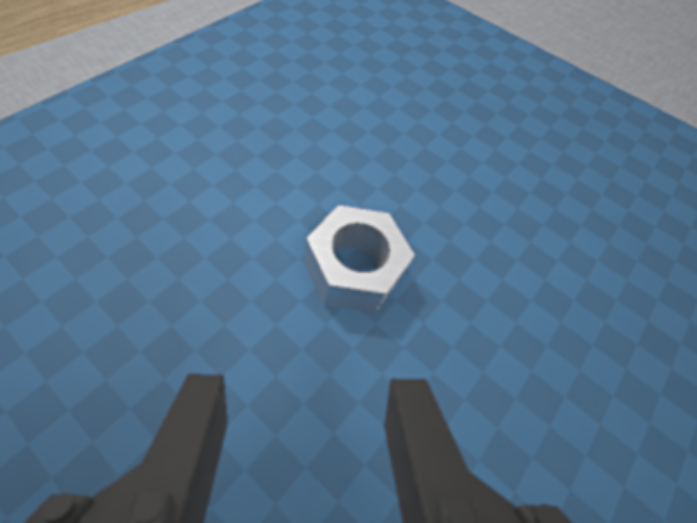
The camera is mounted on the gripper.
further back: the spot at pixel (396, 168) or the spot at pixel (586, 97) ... the spot at pixel (586, 97)
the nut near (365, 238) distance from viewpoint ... 0.18 m
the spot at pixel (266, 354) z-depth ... 0.16 m
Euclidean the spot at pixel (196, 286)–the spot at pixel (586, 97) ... 0.27 m
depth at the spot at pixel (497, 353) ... 0.18 m
